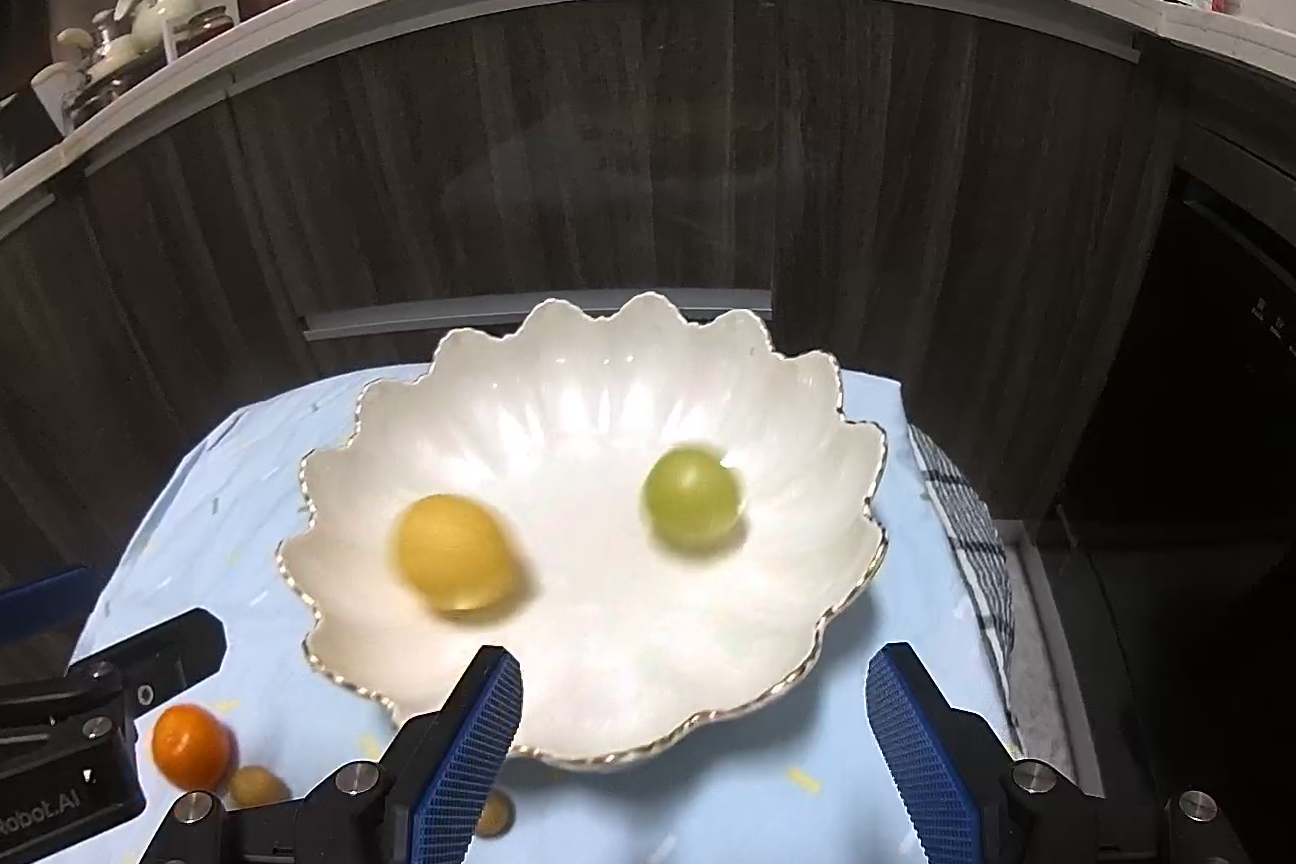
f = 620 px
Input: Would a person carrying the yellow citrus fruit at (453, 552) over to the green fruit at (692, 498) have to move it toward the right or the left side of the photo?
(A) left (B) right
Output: (B)
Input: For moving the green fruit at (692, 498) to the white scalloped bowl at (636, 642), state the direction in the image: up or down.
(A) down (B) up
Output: (A)
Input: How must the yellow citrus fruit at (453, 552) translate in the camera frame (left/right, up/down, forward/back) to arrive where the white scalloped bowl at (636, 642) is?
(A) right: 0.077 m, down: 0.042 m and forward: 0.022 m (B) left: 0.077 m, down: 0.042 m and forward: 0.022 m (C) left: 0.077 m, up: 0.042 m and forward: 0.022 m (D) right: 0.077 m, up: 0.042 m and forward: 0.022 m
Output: (A)
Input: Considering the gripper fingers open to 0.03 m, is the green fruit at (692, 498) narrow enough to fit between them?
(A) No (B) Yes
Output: (A)
